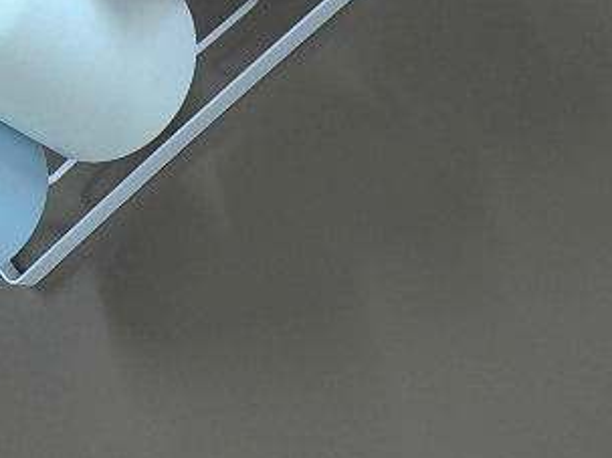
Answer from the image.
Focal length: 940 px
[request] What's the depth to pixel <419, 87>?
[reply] Roughly 41.4 cm.
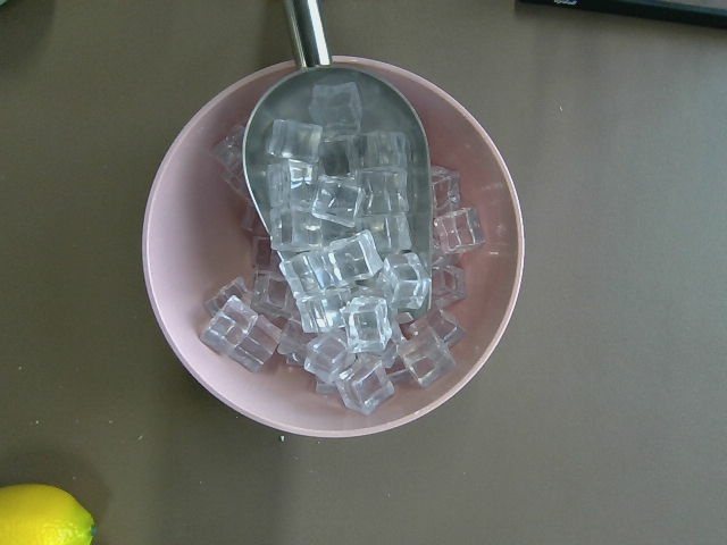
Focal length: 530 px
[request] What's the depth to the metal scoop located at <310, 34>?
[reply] Roughly 25.3 cm.
